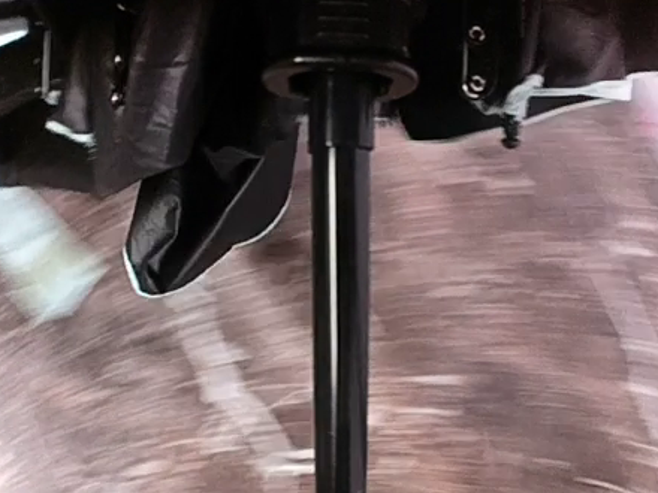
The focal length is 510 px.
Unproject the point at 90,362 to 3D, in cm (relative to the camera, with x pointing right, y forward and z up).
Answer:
(-11.4, 22.1, -5.3)

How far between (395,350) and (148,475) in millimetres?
139

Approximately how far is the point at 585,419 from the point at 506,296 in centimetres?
9.7

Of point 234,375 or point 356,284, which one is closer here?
point 356,284

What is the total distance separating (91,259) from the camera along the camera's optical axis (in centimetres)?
23.3

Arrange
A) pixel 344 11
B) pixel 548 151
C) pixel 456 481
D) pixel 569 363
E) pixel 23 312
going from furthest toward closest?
pixel 548 151
pixel 569 363
pixel 456 481
pixel 23 312
pixel 344 11

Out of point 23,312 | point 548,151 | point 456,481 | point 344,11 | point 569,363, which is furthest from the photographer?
point 548,151

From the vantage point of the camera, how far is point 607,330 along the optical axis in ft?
0.98

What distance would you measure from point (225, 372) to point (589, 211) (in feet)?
0.84

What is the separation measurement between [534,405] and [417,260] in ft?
0.36

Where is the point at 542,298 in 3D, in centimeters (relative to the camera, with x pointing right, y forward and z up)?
(12.9, 29.2, -3.0)

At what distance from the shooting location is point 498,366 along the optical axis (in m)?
0.27

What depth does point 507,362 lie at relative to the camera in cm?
27.5

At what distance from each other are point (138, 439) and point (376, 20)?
21.6 centimetres

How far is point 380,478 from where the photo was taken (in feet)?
0.79

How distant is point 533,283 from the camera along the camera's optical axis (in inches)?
11.51

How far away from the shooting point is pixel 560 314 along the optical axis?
29.2cm

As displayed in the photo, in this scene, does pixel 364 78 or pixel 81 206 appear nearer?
pixel 364 78

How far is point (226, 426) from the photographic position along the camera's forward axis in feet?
0.75

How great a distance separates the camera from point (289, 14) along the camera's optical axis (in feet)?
0.23

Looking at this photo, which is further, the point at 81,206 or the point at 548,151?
the point at 548,151

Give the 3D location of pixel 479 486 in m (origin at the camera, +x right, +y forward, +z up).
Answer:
(0.083, 0.253, -0.132)
